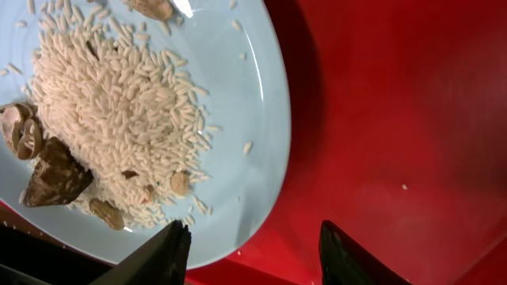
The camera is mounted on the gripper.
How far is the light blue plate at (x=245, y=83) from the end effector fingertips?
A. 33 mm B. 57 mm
B
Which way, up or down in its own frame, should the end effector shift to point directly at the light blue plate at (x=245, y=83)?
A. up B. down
A
